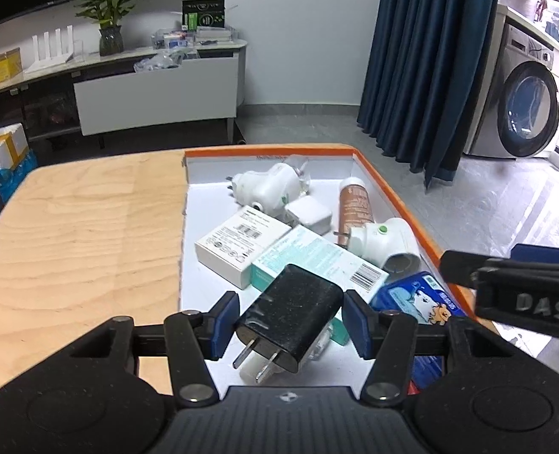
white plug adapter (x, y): (x=267, y=191)
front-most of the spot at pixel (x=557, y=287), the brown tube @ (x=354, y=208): spot at pixel (x=557, y=287)
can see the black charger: Y
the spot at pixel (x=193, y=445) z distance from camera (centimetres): 4.5
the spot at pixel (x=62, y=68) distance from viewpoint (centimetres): 92.1
